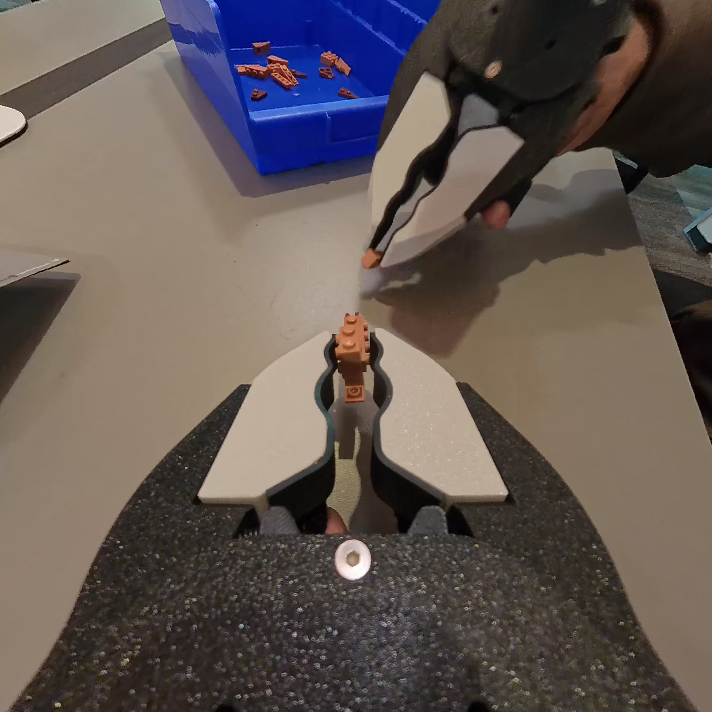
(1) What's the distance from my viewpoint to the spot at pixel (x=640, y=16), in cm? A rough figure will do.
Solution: Approximately 16 centimeters.
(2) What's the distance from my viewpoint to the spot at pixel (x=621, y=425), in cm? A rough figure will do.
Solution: Approximately 19 centimeters.
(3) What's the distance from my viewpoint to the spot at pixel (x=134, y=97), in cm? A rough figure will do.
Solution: Approximately 30 centimeters.
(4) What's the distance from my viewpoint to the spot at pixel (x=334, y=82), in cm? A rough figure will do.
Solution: Approximately 37 centimeters.
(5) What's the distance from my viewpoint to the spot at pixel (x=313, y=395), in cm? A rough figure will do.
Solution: Approximately 9 centimeters.
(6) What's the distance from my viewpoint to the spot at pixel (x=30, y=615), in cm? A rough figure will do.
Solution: Approximately 11 centimeters.
